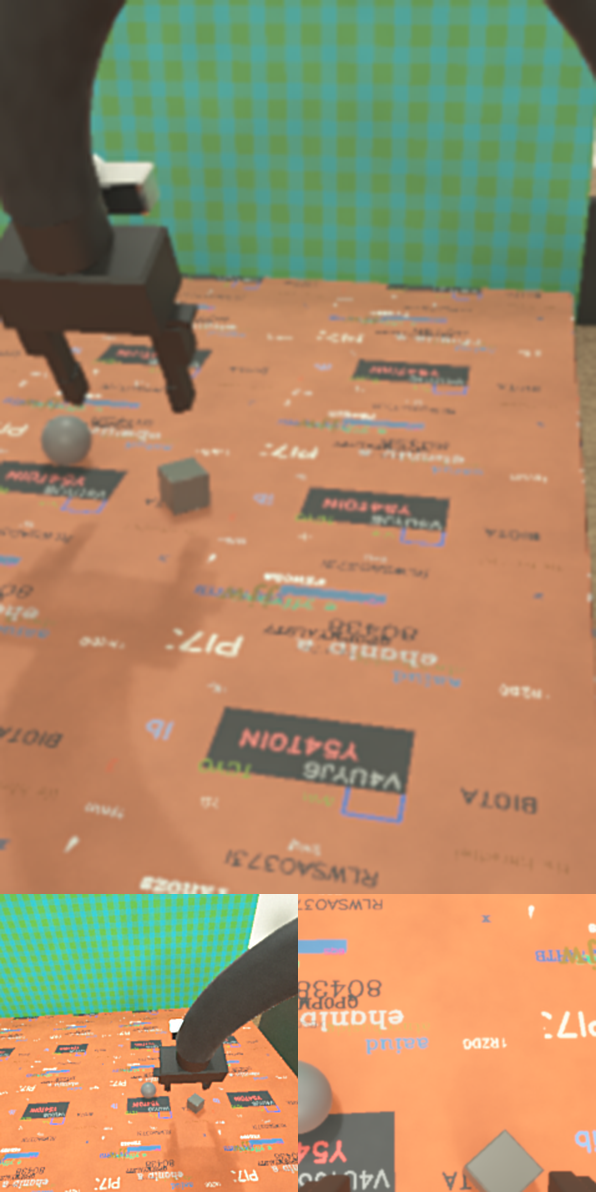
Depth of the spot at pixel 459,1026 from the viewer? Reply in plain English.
The scene depth at the spot at pixel 459,1026 is 25.0 centimetres.
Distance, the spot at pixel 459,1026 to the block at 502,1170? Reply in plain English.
The straight-line distance between the spot at pixel 459,1026 and the block at 502,1170 is 10.0 centimetres.
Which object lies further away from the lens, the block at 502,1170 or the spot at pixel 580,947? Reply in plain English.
Ranking the block at 502,1170 and the spot at pixel 580,947 by depth, the farther comes out as the spot at pixel 580,947.
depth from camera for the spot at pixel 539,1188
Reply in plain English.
Relative to the camera, the spot at pixel 539,1188 sits at a depth of 20.7 centimetres.
